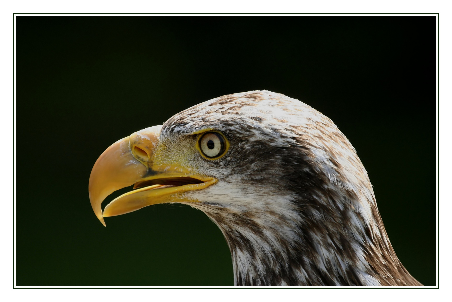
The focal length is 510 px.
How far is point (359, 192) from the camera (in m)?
0.30
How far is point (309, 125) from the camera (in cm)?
30.0
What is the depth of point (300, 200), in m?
0.30
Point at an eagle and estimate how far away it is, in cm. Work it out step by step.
Location: (260, 190)
Edge pixels: (124, 138), (421, 285)
Size in the image = √((421 - 124)² + (285 - 138)²) = 331 px
Real size ≈ 20.0 cm
Distance from the camera = focal length · real size / size in the image = 510 · 20.0 / 331 = 30.8 cm
